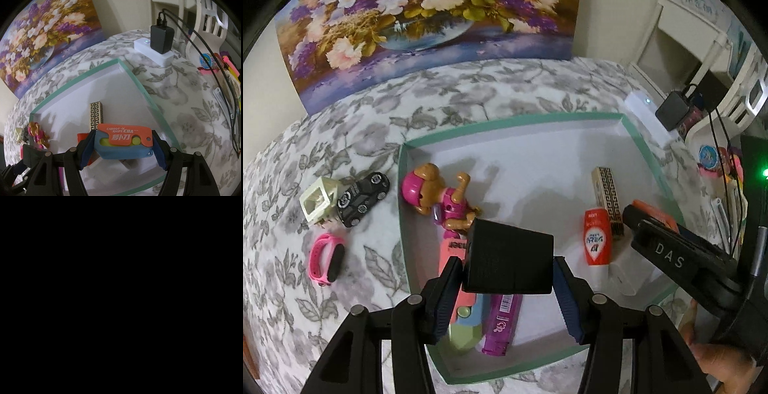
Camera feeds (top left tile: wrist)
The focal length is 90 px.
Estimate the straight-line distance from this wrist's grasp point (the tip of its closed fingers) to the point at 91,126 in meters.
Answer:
0.052

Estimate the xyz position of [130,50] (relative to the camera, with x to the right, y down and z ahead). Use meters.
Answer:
(0.025, -0.167, 0.241)

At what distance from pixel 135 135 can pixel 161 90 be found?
0.113m

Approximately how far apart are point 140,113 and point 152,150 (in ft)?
0.226

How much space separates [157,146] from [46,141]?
0.224 metres

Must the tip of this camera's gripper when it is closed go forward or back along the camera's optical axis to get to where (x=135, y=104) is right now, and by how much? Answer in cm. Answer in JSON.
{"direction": "forward", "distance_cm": 3.5}

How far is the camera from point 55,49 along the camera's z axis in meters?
0.244

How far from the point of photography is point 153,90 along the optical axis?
173 mm

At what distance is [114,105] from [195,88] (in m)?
0.186

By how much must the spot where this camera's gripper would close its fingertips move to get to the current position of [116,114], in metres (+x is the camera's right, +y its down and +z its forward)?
(-0.011, -0.022, 0.031)

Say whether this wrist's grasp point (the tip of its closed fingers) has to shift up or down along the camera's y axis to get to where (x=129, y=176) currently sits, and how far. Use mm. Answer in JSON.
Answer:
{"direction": "down", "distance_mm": 73}

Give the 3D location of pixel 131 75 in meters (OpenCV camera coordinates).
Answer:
(0.018, -0.058, 0.166)

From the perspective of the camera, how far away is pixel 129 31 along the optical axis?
0.320 m

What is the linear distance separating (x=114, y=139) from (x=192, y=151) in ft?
0.455

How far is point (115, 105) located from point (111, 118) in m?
0.025

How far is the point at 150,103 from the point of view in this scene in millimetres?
140

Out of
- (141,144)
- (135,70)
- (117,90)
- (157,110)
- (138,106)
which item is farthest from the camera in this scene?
(135,70)

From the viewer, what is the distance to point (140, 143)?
3.88 inches

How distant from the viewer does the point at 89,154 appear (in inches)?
3.39

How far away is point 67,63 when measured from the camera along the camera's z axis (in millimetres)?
274

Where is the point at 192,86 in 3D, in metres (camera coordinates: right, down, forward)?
(0.162, -0.045, 0.164)

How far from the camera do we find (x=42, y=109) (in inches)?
7.44

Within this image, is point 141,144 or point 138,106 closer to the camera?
point 141,144

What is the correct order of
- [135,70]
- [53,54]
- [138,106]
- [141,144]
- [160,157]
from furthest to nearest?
[53,54], [135,70], [138,106], [141,144], [160,157]

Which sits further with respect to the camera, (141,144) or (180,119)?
(180,119)

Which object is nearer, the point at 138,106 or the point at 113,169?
the point at 113,169

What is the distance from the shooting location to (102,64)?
184mm
